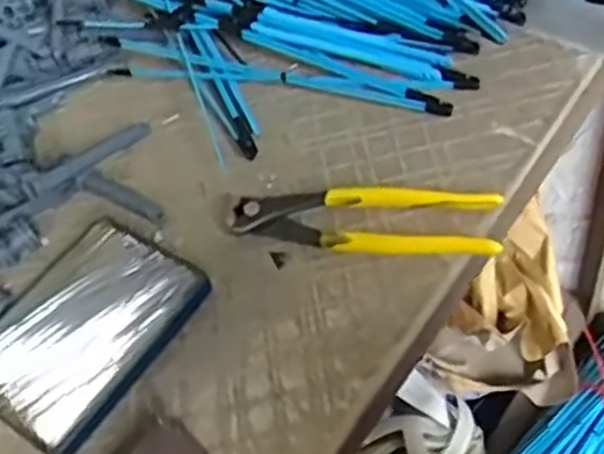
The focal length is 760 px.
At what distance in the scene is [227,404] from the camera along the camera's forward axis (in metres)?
0.420

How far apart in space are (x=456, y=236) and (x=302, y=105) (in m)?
0.169

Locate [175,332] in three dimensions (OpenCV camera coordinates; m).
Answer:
(-0.073, 0.061, 0.453)

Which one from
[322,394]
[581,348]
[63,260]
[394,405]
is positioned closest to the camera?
[322,394]

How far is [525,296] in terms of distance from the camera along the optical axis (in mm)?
885

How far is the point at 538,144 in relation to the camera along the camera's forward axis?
0.477 m

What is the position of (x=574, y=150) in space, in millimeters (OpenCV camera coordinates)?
(323, -91, 876)

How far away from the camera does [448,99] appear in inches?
19.93

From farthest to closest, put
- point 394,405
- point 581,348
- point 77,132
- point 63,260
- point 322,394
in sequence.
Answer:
1. point 581,348
2. point 394,405
3. point 77,132
4. point 63,260
5. point 322,394

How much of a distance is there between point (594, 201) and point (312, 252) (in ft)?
1.904

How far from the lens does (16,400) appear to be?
1.448 ft

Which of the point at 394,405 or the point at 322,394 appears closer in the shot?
the point at 322,394

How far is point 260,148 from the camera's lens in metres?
0.524

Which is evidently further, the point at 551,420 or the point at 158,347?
the point at 551,420

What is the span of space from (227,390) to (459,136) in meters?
0.218

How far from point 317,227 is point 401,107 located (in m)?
0.107

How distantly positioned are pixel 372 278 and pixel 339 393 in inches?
2.82

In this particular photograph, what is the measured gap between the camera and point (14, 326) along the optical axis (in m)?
0.466

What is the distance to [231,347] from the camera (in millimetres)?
438

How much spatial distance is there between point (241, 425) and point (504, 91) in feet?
0.900

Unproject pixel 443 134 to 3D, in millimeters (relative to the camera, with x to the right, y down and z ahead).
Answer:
(94, -61, 496)

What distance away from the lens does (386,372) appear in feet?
1.361

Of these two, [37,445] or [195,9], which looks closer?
[37,445]
